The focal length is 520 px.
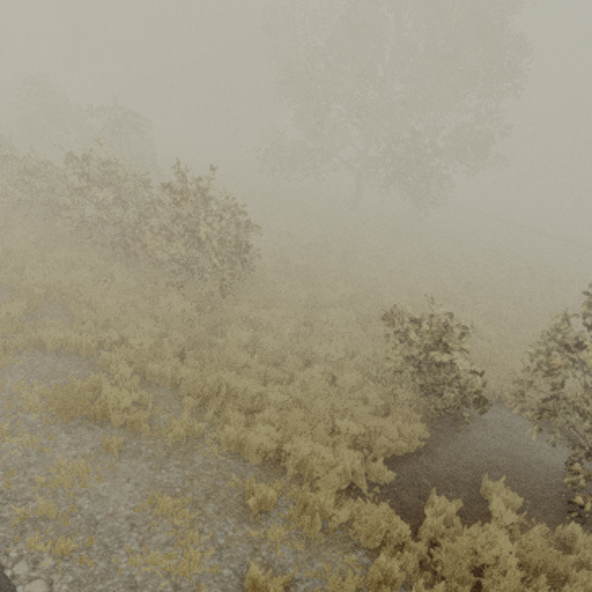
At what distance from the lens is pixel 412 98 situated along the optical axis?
2619 centimetres

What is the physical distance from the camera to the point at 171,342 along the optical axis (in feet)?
34.4

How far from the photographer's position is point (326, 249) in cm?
2028

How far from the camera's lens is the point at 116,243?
556 inches

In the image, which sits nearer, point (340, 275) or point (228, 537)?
point (228, 537)

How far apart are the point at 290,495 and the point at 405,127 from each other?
30.3m

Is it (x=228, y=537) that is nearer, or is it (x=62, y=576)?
(x=62, y=576)

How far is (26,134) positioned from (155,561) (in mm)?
28542

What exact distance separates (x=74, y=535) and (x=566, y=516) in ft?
23.7

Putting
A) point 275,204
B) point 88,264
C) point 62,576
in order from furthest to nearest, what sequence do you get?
1. point 275,204
2. point 88,264
3. point 62,576

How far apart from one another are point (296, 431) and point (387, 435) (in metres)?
1.73

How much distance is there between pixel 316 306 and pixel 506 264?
15.2 meters

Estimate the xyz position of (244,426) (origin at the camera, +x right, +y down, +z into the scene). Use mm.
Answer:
(-825, 2189, 8473)

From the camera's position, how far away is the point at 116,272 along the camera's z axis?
42.2ft

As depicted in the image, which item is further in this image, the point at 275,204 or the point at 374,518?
the point at 275,204

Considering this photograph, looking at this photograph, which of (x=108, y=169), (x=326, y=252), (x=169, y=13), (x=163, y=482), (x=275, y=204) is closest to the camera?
(x=163, y=482)

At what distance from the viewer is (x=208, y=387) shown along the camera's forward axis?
29.2 feet

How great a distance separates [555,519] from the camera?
25.4 ft

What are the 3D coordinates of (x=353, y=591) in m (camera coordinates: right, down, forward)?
(0.62, 3.13, 5.21)

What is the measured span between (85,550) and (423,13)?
29.8m
